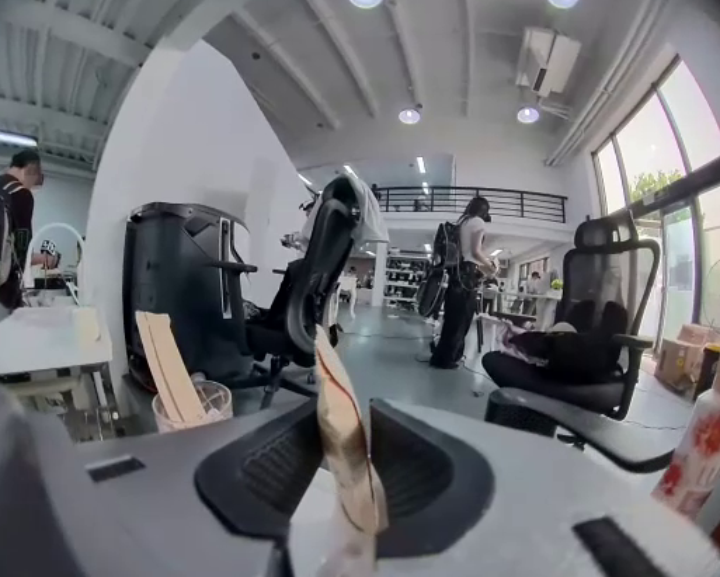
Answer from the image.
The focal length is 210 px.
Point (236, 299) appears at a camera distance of 74.3 cm.
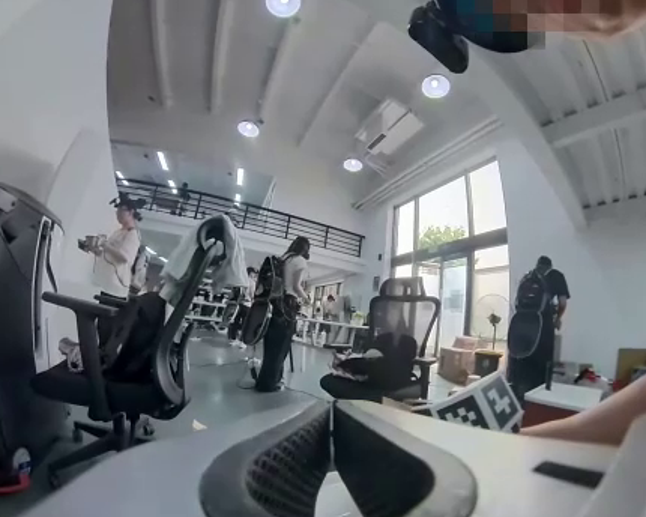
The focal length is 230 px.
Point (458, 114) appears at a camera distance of 421.9 cm.
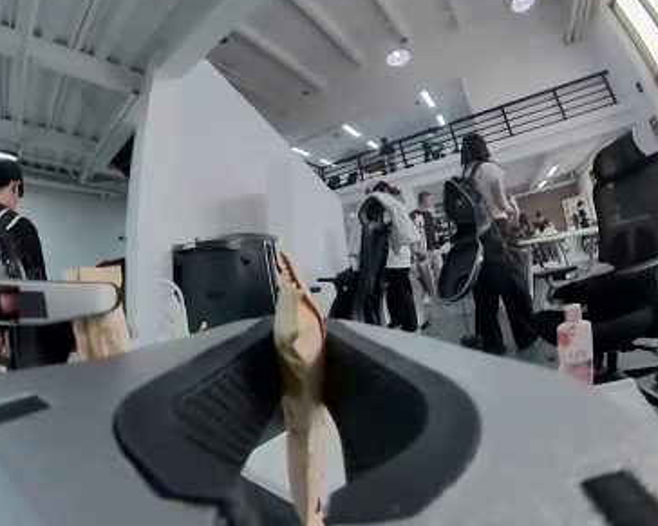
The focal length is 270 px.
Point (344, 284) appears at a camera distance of 147.9 cm.
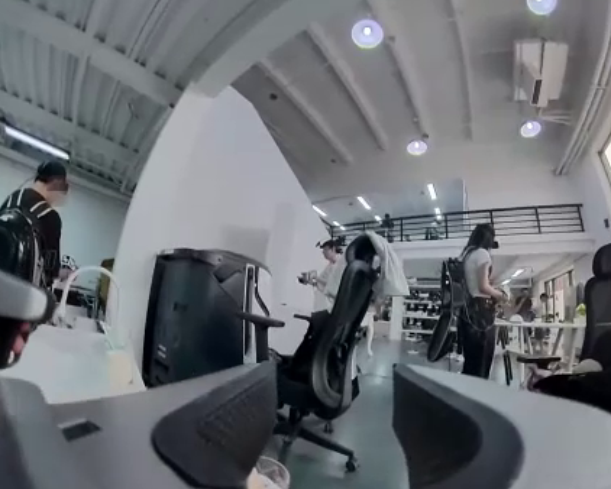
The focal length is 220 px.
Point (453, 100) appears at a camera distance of 401.9 cm.
